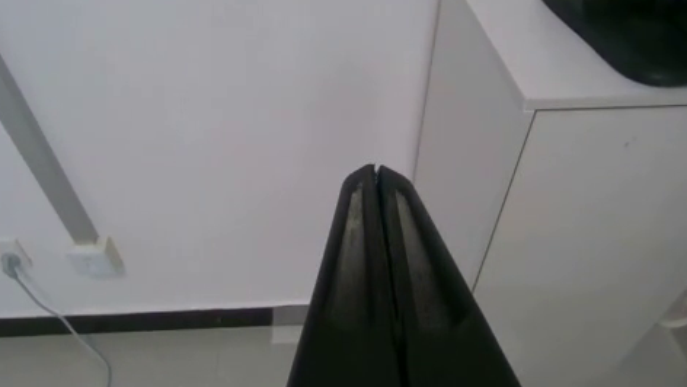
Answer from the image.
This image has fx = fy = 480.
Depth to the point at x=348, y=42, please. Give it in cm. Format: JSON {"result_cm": 55.9}
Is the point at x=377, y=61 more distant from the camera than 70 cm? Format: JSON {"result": false}
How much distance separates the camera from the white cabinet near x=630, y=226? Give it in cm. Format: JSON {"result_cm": 40.9}
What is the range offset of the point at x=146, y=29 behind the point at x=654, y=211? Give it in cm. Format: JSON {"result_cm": 12.7}
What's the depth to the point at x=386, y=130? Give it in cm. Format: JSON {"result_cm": 64.3}
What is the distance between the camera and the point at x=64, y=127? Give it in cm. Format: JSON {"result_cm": 60.0}
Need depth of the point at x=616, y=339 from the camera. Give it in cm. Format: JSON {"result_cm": 56.0}
